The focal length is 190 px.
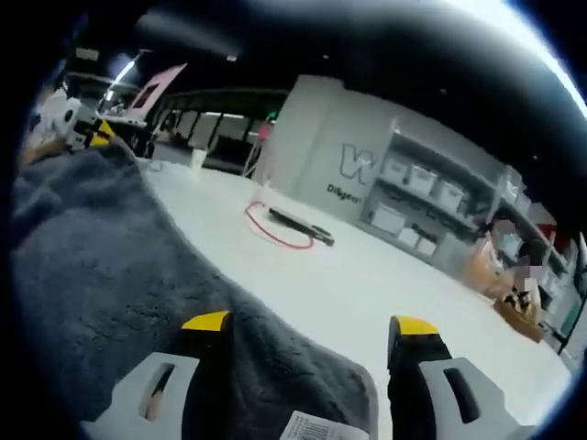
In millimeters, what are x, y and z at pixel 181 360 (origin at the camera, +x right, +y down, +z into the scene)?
(-51, 55, 55)

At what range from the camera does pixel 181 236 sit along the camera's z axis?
0.235m

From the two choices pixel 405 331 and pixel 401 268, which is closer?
pixel 405 331

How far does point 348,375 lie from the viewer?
10.3 cm

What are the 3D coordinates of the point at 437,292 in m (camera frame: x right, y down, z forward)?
(0.249, 0.120, 0.285)

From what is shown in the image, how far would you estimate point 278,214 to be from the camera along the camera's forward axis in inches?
17.96

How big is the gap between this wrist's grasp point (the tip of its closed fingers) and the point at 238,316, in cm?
6.5

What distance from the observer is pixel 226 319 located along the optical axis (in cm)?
9.5

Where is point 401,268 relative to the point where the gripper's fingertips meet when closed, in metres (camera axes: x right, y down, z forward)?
(0.201, 0.031, 0.253)

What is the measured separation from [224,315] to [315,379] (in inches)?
2.76

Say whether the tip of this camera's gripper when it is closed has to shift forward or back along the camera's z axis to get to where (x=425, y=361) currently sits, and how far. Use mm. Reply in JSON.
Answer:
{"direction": "back", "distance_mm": 68}

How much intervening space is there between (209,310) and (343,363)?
10.9 cm

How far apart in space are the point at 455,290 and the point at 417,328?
1.197 feet

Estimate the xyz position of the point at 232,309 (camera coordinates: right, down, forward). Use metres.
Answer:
(-0.058, 0.066, 0.142)

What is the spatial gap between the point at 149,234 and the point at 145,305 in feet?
0.487

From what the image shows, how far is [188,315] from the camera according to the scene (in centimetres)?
11.6

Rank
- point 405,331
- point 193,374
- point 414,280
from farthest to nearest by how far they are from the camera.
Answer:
point 414,280 → point 405,331 → point 193,374

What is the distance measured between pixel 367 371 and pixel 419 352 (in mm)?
60

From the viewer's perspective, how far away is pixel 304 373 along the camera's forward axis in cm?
9.9

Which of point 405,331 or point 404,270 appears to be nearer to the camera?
point 405,331

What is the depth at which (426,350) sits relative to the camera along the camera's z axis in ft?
0.223

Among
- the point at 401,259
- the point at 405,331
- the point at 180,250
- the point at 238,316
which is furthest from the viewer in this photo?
the point at 401,259

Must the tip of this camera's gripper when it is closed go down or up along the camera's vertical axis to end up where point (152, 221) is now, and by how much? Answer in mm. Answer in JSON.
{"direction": "up", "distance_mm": 67}

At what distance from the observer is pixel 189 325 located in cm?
8.3

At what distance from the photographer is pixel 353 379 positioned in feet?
0.324

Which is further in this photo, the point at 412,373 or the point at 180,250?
the point at 180,250

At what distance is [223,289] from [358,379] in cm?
13.7
